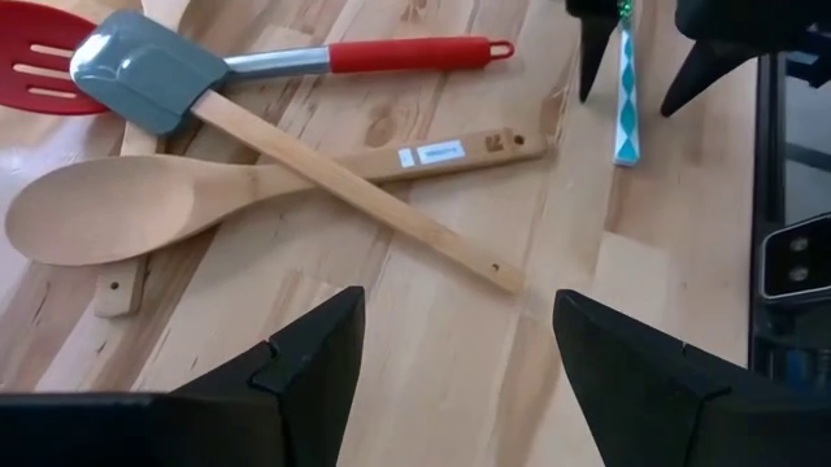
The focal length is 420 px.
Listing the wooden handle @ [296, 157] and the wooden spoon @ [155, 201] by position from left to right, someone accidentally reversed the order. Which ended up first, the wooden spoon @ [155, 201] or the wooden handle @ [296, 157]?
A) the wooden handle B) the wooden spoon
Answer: A
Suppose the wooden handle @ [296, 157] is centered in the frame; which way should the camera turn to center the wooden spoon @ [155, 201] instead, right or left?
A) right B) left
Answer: B
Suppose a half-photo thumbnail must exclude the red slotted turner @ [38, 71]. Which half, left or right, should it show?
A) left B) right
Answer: B
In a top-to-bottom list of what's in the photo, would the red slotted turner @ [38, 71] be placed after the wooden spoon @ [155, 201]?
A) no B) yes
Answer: A
